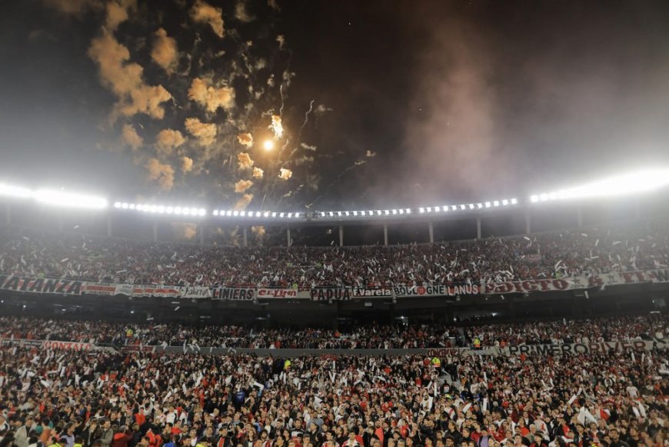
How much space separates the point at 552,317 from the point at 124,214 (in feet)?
147

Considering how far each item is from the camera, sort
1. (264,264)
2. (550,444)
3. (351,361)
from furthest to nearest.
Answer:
(264,264)
(351,361)
(550,444)

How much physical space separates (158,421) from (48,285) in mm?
27057

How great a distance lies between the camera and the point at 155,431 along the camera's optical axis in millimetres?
12953

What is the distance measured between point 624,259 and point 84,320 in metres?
45.1

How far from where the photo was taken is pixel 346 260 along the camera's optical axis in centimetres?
4353

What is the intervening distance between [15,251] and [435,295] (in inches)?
1467

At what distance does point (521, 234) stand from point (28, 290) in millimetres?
46209

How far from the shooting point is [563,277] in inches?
1276

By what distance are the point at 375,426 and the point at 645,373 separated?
51.0 feet

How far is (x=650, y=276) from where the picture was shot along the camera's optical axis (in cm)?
3002

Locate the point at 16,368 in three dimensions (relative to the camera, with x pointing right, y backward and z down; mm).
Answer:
(-18028, -24094, 8197)

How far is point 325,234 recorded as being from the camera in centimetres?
5247

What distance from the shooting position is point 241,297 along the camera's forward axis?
36094 millimetres

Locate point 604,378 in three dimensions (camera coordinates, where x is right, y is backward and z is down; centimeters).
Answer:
(1262, -1989, 723)

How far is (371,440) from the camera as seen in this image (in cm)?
1027

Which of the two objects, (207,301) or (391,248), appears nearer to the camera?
(207,301)

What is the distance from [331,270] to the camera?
40312mm

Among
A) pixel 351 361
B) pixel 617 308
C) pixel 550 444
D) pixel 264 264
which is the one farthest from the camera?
pixel 264 264

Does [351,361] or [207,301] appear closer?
[351,361]

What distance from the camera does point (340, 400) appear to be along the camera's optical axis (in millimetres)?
16312

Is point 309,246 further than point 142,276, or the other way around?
point 309,246

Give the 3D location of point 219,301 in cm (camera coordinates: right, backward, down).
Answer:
(-1043, -3856, 705)
